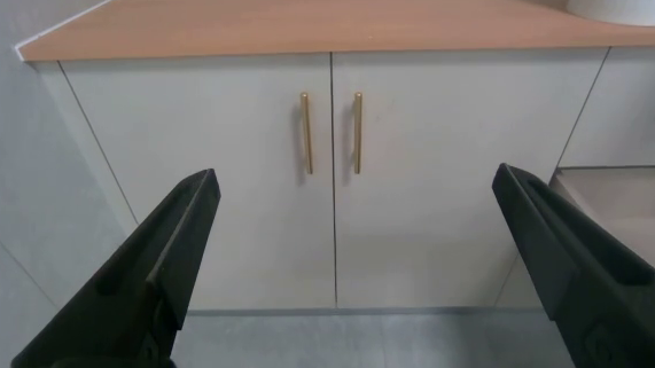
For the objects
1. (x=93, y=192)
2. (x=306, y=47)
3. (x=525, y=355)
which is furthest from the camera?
(x=525, y=355)

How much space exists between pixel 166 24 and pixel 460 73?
486mm

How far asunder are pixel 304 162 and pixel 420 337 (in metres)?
0.63

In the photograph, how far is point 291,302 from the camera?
936mm

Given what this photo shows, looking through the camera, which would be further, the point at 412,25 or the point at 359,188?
the point at 359,188

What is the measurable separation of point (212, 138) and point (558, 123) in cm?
57.9

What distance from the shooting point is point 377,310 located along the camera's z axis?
1.05 m

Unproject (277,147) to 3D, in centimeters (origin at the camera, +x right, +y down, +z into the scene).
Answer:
(-8.6, -6.1, 64.7)

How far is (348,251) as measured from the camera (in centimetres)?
81.9

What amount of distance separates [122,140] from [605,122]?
819 millimetres

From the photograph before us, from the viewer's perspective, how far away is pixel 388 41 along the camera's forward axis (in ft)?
1.77

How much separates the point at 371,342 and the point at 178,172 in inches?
26.34

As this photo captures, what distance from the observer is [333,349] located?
97.8cm

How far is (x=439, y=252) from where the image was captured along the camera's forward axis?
81.7 centimetres

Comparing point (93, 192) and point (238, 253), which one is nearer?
point (93, 192)

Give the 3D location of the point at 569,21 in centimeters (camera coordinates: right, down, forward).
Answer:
(38.7, -26.1, 59.8)

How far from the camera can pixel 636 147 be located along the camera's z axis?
0.66 metres

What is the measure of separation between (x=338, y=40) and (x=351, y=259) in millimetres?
478

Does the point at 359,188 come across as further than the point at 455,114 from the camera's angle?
Yes

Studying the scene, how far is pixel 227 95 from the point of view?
0.59 m

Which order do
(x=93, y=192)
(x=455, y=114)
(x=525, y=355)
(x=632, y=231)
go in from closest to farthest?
1. (x=455, y=114)
2. (x=93, y=192)
3. (x=632, y=231)
4. (x=525, y=355)

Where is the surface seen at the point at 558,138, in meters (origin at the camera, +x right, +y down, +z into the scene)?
(0.397, -0.078, 0.639)

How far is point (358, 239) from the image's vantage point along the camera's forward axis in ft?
2.60
